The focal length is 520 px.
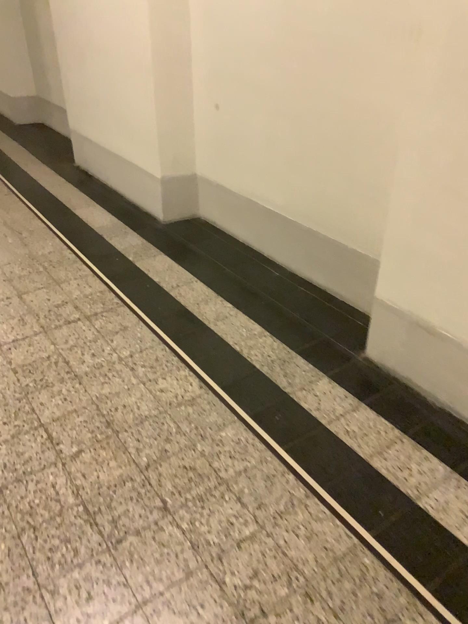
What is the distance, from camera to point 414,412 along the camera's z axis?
77.4 inches

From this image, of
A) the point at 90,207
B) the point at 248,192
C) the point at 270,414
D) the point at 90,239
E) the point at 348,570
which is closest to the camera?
the point at 348,570

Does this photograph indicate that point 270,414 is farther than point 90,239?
No

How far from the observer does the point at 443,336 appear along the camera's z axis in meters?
1.86

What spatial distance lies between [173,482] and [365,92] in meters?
1.70

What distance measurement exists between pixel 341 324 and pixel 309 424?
2.28 ft

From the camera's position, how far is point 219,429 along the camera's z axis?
1.90 meters

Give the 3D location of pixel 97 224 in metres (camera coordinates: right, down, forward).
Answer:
(-0.92, -0.55, 3.53)

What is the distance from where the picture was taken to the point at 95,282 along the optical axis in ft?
9.33

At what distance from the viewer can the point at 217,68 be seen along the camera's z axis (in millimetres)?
2969

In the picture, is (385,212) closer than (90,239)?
Yes

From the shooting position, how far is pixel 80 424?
6.29 feet

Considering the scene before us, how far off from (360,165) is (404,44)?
1.68 feet

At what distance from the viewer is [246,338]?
2371 millimetres

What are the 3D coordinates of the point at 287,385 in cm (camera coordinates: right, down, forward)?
(22, 32, 210)

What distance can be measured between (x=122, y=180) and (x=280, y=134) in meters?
1.72

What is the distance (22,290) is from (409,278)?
1976 mm

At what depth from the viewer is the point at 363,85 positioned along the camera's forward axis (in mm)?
2145

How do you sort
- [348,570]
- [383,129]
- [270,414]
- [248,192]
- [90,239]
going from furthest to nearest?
[90,239] > [248,192] > [383,129] > [270,414] > [348,570]

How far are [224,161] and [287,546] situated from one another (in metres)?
2.34

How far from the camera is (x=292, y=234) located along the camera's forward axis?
285cm

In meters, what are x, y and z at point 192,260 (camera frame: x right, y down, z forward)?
(-0.24, -0.26, 3.06)
